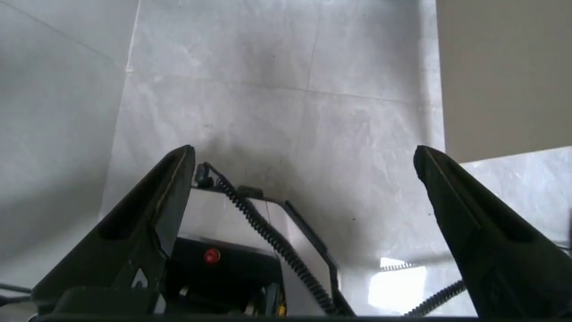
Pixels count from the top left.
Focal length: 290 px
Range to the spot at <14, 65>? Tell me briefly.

Maybe 59.9 centimetres.

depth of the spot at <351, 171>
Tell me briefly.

Roughly 74.2 centimetres.

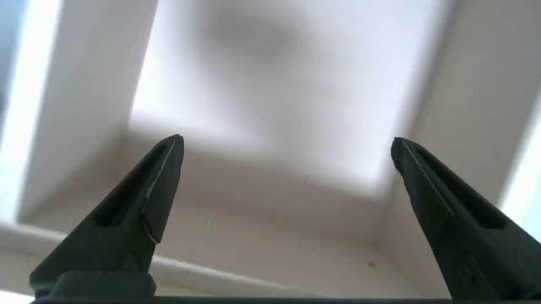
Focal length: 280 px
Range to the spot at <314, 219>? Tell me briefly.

Maybe 34.1 centimetres.

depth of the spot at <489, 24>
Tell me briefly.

Roughly 25.9 centimetres.

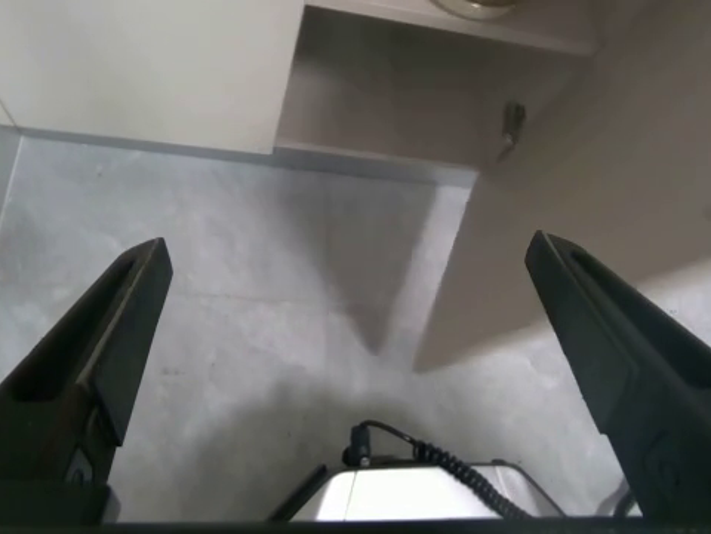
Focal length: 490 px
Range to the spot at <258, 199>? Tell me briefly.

Maybe 88.5 centimetres.

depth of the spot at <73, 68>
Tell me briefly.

Roughly 58.5 centimetres.

